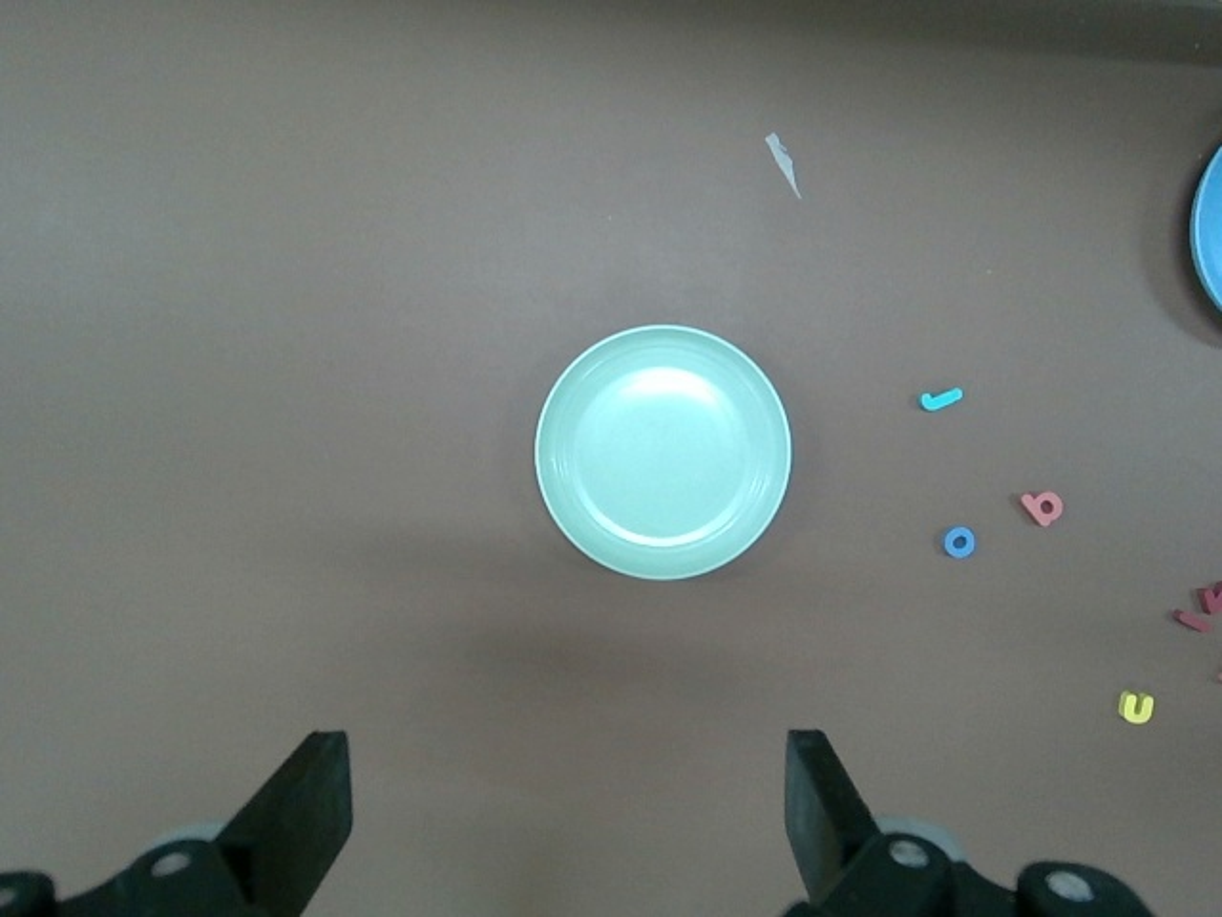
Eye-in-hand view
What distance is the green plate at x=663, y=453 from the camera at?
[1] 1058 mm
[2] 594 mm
2
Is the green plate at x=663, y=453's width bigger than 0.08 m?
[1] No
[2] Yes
2
